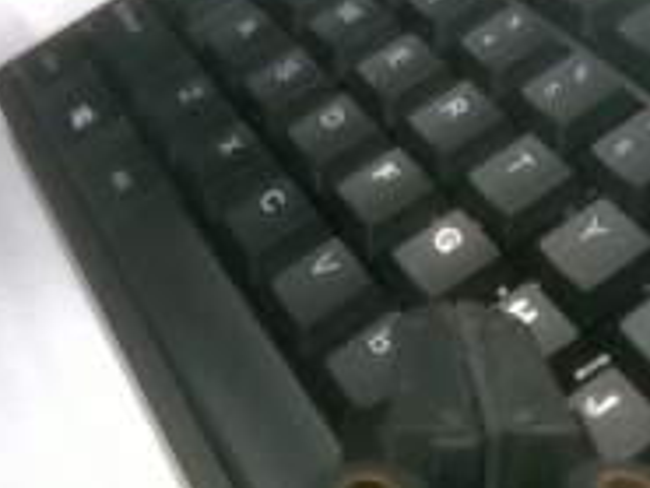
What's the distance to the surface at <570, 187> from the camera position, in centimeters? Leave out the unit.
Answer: 12.7
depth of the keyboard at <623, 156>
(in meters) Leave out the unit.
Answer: 0.126
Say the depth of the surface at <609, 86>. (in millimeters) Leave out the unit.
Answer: 135
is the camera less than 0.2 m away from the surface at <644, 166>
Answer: Yes.
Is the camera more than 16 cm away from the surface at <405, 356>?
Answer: No.
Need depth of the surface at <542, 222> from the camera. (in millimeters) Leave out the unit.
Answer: 126
